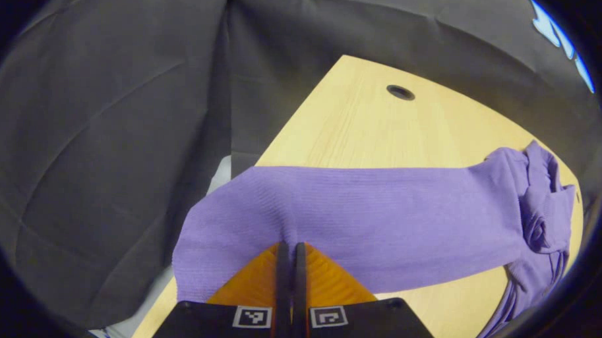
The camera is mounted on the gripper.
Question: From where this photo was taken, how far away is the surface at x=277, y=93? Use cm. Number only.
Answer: 73.6

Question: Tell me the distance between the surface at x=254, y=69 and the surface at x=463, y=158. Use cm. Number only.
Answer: 72.0

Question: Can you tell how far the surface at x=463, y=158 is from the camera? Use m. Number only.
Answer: 0.256

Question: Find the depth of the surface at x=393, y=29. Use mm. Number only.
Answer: 403

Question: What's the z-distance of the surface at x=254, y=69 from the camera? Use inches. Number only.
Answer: 26.9

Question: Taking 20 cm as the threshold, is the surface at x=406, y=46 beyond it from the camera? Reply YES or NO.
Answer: YES

